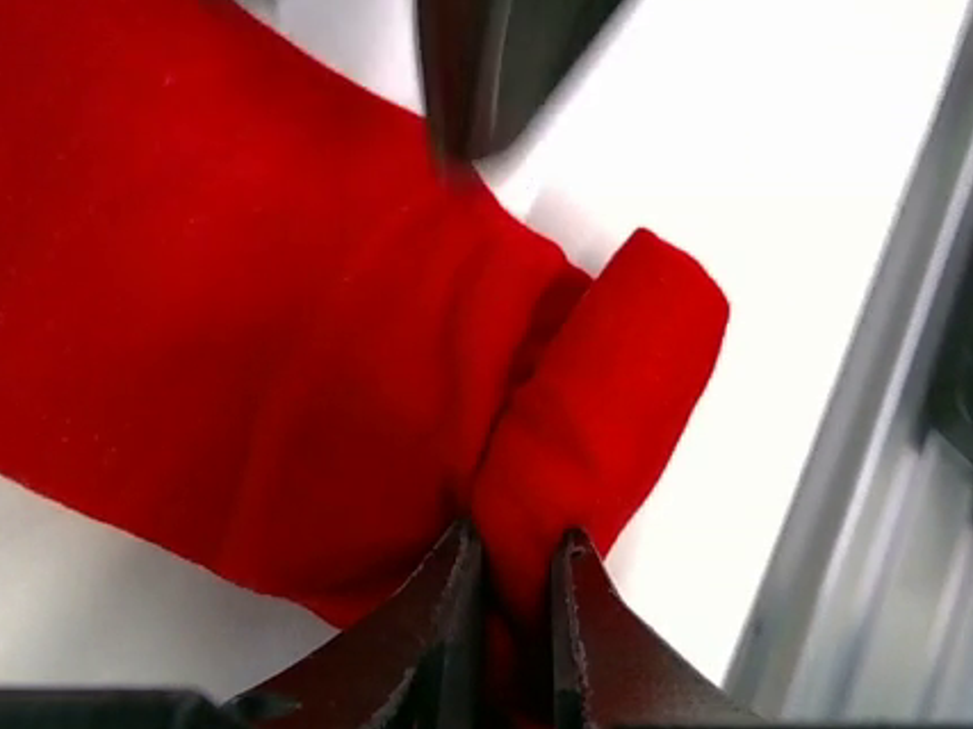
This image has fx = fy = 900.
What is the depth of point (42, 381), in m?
0.122
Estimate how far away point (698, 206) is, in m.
0.194
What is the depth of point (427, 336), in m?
0.149
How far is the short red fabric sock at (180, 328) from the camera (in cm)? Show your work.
Physical span ≈ 7.9 cm
Edges: (87, 512), (316, 64)
Span in pixels = √((316 − 87)² + (512 − 64)²) = 503 px
Depth = focal length × physical span ÷ span in pixels = 900 × 7.9 ÷ 503 = 14.1 cm
